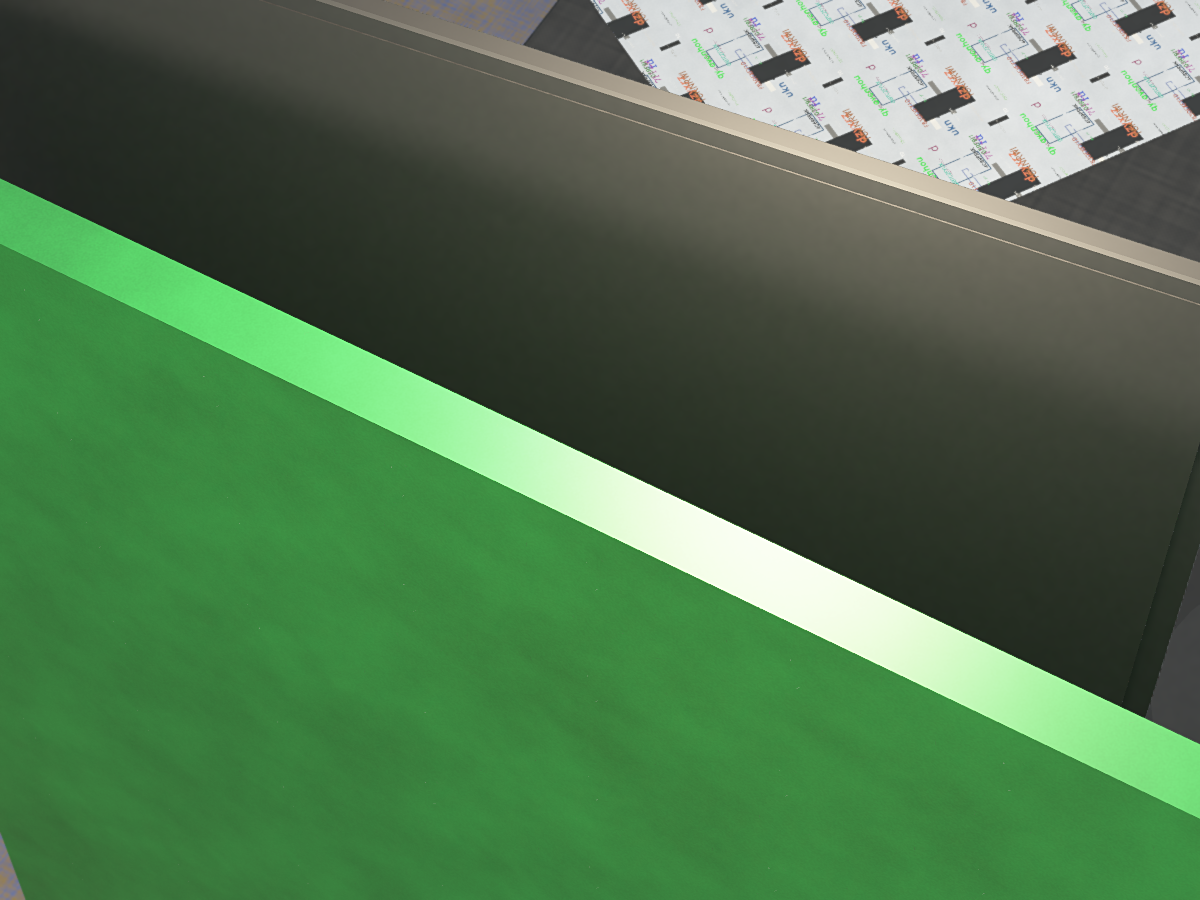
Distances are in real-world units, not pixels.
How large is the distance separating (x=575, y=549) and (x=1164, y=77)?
0.680 m

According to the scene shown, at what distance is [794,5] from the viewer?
1436mm

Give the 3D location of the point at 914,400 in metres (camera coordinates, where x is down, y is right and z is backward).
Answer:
(-0.016, 0.100, -0.937)

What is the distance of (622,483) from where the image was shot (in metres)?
0.818

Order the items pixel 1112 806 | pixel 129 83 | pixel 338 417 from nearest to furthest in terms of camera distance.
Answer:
pixel 1112 806 < pixel 338 417 < pixel 129 83

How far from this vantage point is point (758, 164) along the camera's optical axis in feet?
2.872

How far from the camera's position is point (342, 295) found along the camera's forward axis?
3.363 feet

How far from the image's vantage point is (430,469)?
833mm

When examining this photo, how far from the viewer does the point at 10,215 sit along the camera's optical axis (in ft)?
2.858

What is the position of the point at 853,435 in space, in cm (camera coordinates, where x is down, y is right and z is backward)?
(-0.5, 8.3, -96.6)

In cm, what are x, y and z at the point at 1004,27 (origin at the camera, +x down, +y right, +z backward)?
(-20.4, 19.6, -142.8)

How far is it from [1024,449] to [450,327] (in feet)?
0.676

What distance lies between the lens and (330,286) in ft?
3.358

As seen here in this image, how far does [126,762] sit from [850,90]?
49.7 cm

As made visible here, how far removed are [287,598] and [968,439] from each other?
22.4 centimetres

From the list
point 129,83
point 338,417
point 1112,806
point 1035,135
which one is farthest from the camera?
point 1035,135

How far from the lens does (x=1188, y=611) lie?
4.066 feet

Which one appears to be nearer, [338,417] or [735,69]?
[338,417]

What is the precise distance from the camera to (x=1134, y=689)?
3.346ft

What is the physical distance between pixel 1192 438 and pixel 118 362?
1.066 feet

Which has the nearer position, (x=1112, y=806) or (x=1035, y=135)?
(x=1112, y=806)

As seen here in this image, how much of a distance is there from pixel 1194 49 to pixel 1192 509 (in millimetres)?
548
